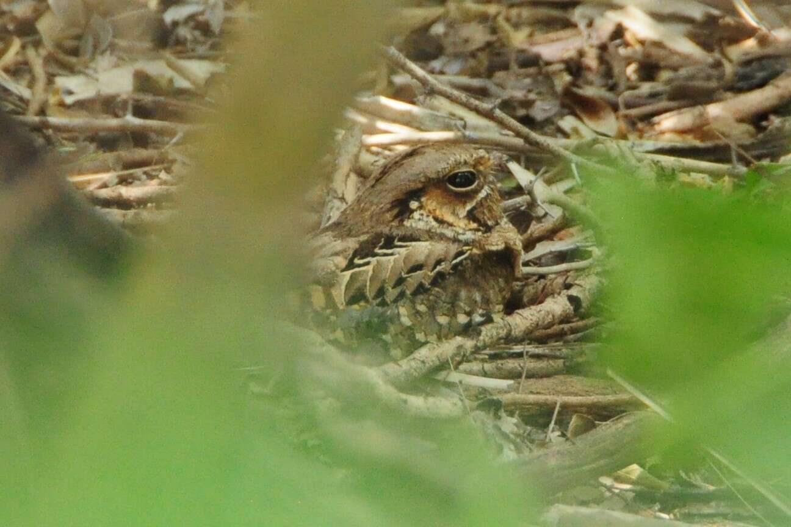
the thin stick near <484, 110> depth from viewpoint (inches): 41
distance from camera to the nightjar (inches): 36
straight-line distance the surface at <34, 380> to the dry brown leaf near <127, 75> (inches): 29
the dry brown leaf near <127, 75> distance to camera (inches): 47
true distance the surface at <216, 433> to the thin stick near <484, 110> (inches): 24
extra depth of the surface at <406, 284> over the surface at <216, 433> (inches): 17
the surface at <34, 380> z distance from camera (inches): 19
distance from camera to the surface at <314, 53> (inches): 18
